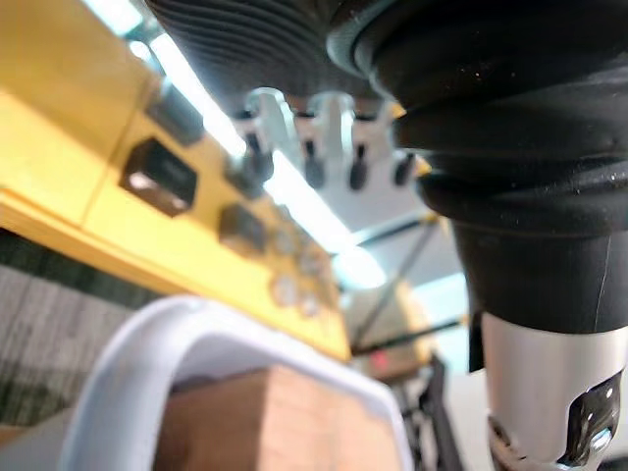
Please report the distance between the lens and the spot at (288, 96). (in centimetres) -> Its depth is about 10.0 cm.
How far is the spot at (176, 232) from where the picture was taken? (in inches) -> 20.9 in from the camera.
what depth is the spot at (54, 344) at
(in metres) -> It's roughly 0.477 m from the lens.
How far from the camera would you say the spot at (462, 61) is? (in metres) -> I'd estimate 0.045 m.
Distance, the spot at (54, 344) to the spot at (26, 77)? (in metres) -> About 0.399 m.
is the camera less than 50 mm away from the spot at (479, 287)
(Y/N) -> N
